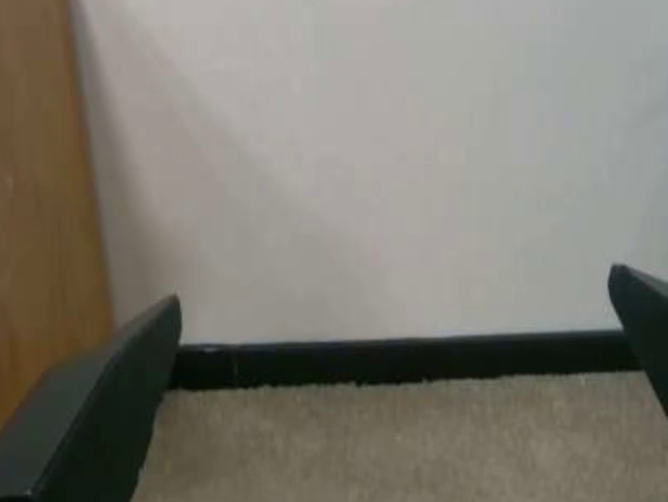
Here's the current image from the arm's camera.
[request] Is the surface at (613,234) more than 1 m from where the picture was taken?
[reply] no
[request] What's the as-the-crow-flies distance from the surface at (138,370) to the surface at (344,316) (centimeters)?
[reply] ~63.0 cm
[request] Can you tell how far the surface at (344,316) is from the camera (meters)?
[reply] ~0.734 m
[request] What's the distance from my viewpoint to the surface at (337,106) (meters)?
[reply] ~0.636 m
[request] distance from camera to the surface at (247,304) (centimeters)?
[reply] ~72.2 cm
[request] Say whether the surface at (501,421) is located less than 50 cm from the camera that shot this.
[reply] no
